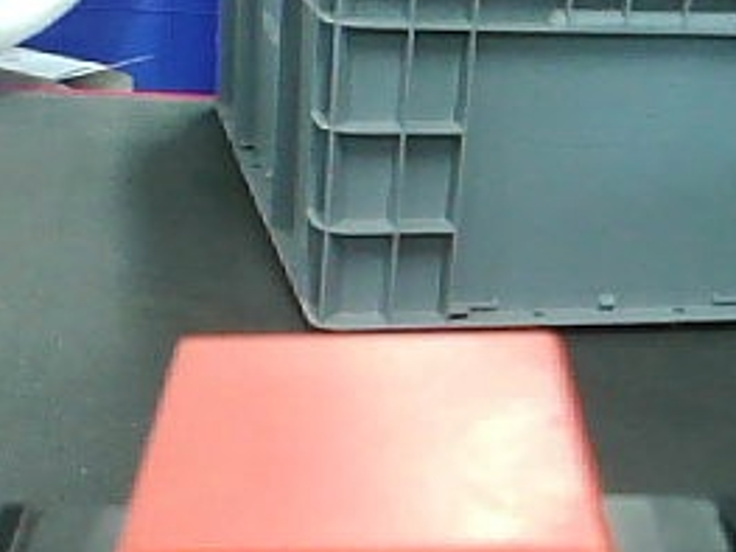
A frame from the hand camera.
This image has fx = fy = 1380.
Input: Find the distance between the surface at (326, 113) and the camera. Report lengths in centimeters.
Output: 82.0
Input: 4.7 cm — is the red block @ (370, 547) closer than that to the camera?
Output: nope
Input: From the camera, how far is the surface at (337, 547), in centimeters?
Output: 8.6
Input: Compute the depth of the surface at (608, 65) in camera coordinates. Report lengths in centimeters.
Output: 83.1
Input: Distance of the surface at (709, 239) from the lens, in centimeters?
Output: 88.8
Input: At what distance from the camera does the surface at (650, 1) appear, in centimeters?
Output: 81.7
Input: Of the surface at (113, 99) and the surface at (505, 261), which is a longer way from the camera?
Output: surface at (113, 99)
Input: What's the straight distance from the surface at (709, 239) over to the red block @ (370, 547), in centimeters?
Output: 83.2
